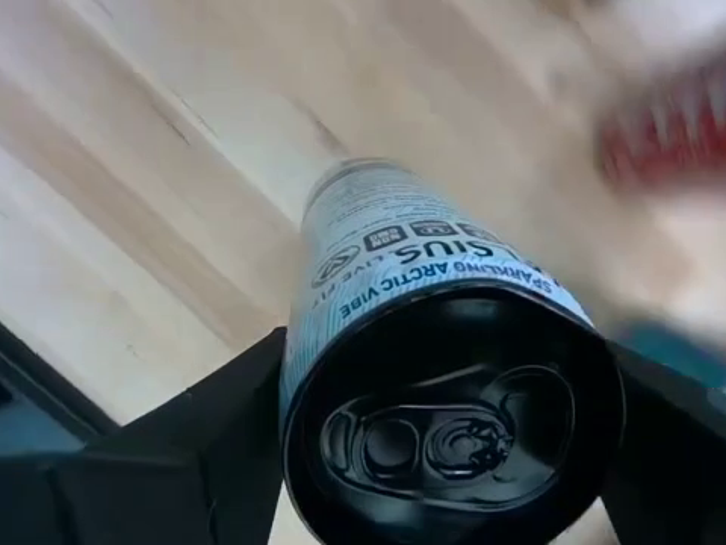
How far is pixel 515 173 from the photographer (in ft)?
0.809

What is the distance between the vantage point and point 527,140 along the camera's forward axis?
244mm

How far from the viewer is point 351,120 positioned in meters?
0.246

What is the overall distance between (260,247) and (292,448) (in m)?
0.189

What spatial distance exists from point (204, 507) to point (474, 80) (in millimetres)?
231

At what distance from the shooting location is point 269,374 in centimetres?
8.2

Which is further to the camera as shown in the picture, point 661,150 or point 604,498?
point 661,150

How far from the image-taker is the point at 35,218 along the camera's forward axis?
10.05 inches

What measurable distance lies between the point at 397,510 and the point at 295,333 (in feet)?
0.110

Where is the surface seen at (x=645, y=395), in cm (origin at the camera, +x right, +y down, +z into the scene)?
(4.4, 1.9, 7.3)

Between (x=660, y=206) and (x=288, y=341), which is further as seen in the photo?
(x=660, y=206)

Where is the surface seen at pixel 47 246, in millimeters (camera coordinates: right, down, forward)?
(-158, -13, 257)

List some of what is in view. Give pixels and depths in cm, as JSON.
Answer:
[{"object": "tall can", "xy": [437, 385], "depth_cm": 7.6}, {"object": "slim can", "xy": [437, 324], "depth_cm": 7.3}]

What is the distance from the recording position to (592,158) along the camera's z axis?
24.4 cm

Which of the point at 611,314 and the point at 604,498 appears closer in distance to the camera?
the point at 604,498

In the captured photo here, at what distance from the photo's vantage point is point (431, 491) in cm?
7.9

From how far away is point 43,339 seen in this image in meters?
0.262

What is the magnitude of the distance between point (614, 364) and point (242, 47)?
0.759ft
